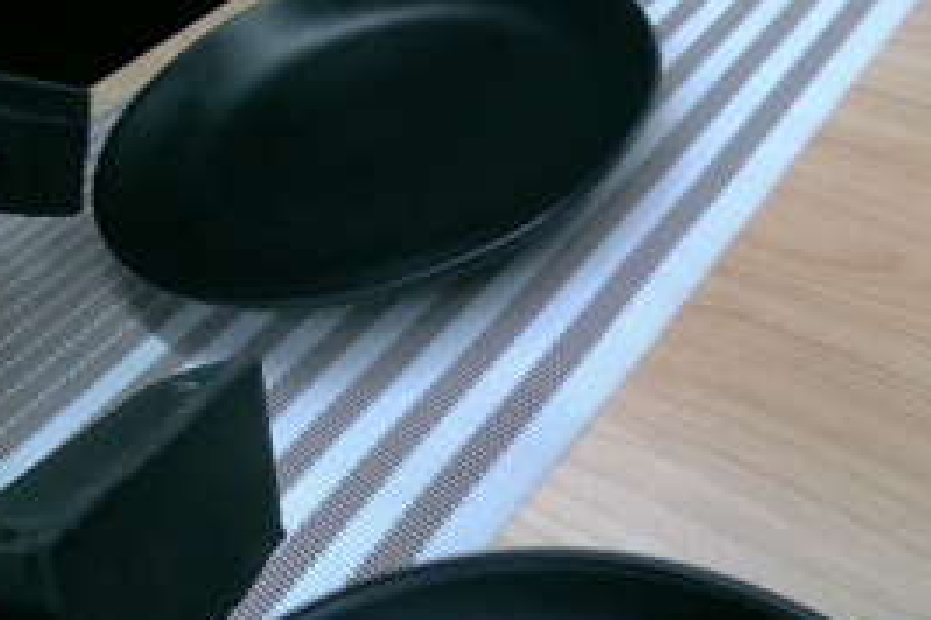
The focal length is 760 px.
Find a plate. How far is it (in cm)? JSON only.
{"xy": [386, 124], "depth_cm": 30.6}
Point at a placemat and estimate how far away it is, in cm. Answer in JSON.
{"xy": [442, 387], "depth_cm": 22.7}
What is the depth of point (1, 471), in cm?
23.2
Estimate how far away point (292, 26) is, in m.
0.339
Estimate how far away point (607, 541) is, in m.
0.191
